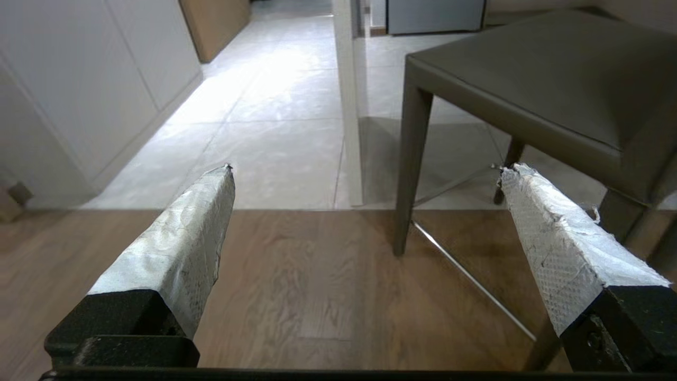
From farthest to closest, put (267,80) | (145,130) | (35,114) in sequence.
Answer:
1. (267,80)
2. (145,130)
3. (35,114)

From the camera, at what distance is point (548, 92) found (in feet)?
1.509

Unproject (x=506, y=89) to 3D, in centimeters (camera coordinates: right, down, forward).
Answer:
(23.3, -14.7, 47.5)

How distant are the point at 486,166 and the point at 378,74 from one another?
34.62 inches

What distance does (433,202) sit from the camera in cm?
111.0

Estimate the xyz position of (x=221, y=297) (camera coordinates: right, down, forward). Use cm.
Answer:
(-30.9, 27.2, 91.4)

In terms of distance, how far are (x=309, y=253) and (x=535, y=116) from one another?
707mm

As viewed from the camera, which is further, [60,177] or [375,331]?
[60,177]

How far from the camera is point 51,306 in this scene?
95.0cm

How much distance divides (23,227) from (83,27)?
0.741m

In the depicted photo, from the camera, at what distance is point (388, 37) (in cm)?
225.8

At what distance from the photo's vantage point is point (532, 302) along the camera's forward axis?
0.830 meters

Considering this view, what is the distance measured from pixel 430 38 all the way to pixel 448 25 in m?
0.170

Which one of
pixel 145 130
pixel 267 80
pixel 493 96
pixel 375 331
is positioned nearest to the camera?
pixel 493 96

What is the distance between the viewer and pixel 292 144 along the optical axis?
4.695 ft

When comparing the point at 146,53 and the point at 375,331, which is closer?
the point at 375,331

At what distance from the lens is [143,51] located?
152.0 cm

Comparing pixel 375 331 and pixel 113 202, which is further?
pixel 113 202

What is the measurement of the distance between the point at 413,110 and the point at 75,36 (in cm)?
126.1

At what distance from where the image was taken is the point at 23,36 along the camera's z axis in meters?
1.027

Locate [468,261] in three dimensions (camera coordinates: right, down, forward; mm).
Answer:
(352, 180, 932)

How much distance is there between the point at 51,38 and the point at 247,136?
71.2 centimetres

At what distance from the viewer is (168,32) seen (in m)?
1.699
